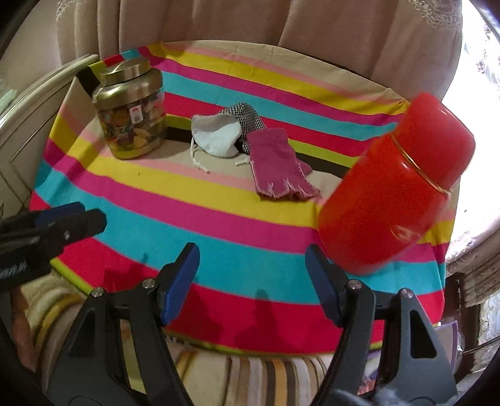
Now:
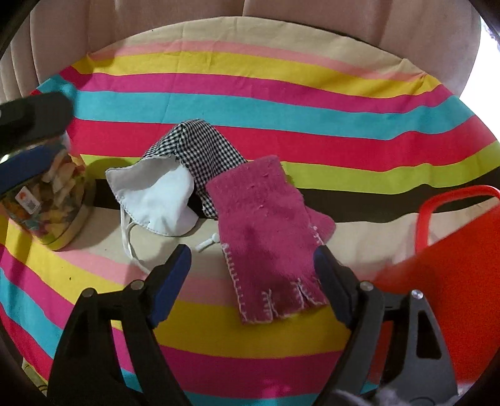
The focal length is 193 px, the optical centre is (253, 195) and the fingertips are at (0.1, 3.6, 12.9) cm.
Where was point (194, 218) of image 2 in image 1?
[236, 151]
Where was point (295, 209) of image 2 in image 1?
[291, 156]
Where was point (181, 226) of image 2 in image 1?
[229, 153]
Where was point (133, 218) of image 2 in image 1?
[200, 145]
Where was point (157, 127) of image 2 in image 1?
[212, 106]
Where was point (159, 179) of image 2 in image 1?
[222, 127]
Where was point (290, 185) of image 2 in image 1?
[290, 145]
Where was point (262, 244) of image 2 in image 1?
[271, 165]
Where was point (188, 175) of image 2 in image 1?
[240, 127]
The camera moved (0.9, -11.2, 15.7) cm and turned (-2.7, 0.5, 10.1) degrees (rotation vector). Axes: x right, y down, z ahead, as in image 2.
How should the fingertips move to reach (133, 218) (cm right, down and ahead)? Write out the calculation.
Match in image 1: (200, 145)
Lens distortion: too large to triangulate
Depth ≈ 17.0 cm
Right of the camera ≈ -12.2 cm
Down from the camera ≈ 2.4 cm
From the fingertips = (right, down, depth) - fingertips = (-12.2, 2.4, 17.0) - (0.1, 3.6, 12.9) = (-12.3, -1.2, 4.1) cm
Between the fingers? no
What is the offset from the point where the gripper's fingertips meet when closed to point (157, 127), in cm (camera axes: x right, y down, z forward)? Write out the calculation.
Match in image 1: (212, 106)
Lens distortion: too large to triangulate
Depth ≈ 26.3 cm
Right of the camera ≈ -15.0 cm
Down from the camera ≈ -10.8 cm
From the fingertips = (right, down, depth) - fingertips = (-15.0, -10.8, 26.3) - (0.1, 3.6, 12.9) = (-15.1, -14.4, 13.4) cm
Between the fingers? no
